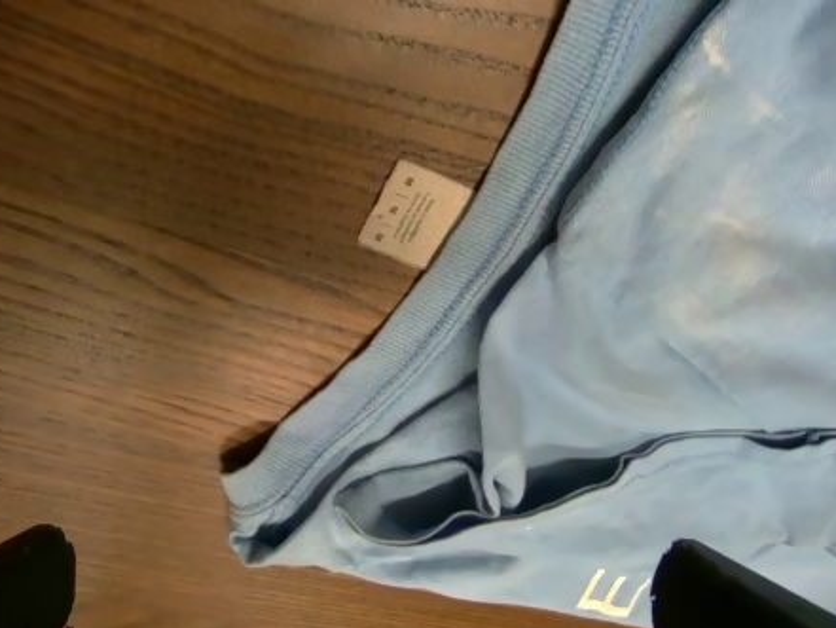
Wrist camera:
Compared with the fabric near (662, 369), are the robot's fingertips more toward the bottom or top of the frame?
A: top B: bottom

B

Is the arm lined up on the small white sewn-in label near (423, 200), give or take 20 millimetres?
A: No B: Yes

A

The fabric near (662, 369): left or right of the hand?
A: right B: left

A

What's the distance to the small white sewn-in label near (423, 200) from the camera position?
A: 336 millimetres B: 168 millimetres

B

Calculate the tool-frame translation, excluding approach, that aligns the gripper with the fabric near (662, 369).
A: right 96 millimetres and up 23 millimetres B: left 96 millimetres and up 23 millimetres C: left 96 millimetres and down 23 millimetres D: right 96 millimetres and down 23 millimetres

D

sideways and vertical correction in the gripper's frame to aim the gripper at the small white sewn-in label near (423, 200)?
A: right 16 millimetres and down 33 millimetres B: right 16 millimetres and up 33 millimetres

B

